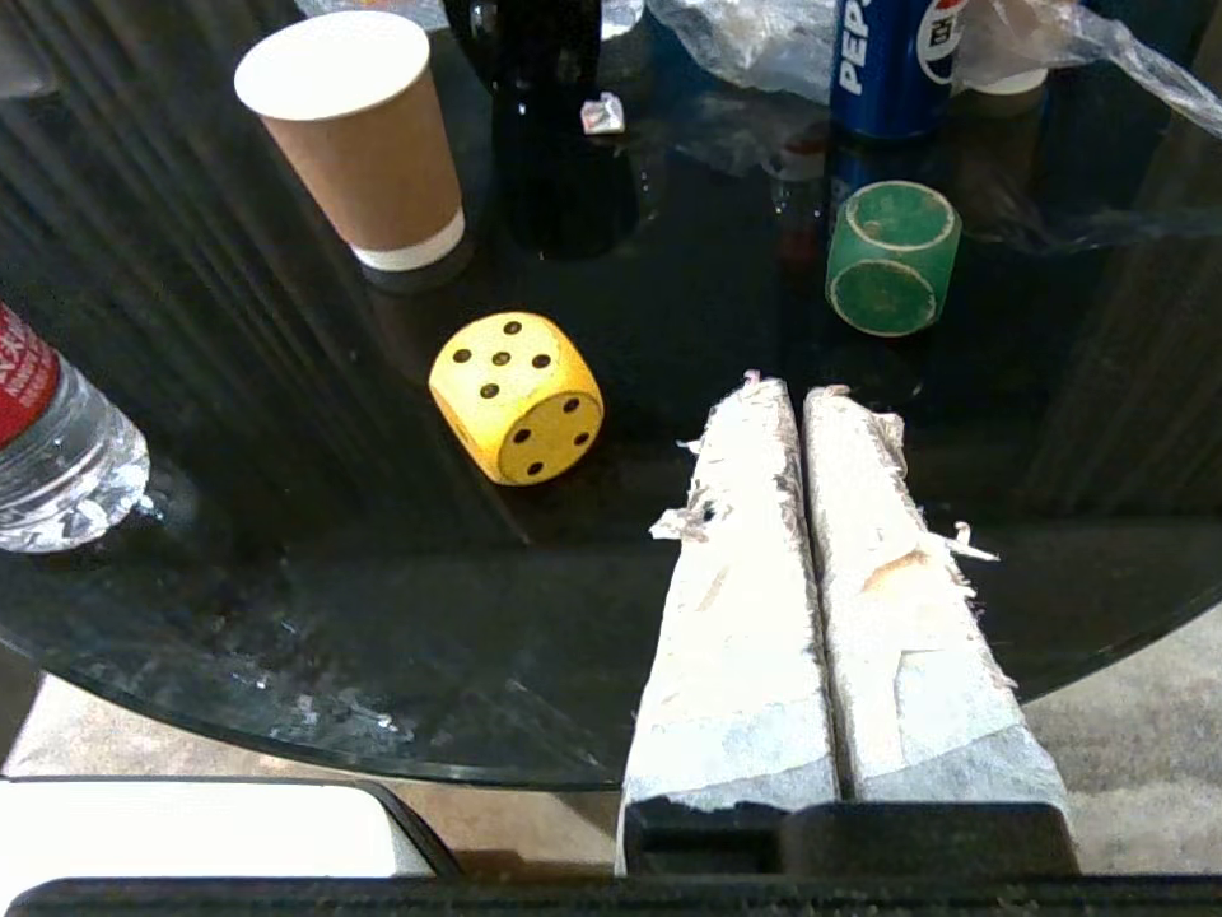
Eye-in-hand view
camera depth of the yellow die at pixel <518, 398>: 293 millimetres
the dark green die at pixel <892, 257>_width: 51 millimetres
the yellow die at pixel <518, 398> grip opening: 55 millimetres
